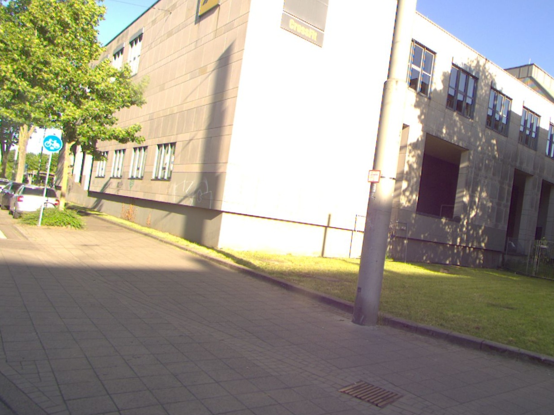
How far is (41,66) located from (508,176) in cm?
2443

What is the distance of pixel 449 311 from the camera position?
8.72m

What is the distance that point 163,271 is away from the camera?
35.0 ft

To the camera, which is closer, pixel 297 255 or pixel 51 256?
pixel 51 256

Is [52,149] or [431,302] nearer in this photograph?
[431,302]

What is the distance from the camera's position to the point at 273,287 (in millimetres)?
9970

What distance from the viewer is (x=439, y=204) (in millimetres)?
29156

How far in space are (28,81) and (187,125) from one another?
5625 mm

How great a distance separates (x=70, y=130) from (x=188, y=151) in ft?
13.9

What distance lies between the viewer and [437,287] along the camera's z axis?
12.4 meters

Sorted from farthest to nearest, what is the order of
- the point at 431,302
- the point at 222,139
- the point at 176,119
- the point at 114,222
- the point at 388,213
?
1. the point at 114,222
2. the point at 176,119
3. the point at 222,139
4. the point at 431,302
5. the point at 388,213

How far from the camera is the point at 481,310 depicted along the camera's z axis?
30.2ft

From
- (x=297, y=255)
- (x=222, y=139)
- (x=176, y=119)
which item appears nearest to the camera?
(x=222, y=139)

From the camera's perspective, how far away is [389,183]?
707 centimetres

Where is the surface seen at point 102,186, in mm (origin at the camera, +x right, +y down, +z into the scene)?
(-11051, -1276, 30456)

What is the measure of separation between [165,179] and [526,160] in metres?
22.2

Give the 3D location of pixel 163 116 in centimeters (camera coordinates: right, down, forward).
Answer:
(-528, -419, 2226)

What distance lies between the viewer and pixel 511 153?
85.6 feet

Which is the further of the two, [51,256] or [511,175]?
[511,175]

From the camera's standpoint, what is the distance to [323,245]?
731 inches

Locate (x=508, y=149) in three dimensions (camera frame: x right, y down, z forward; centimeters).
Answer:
(1434, -349, 2589)

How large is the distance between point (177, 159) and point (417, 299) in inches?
517

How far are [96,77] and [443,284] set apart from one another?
14.4 m
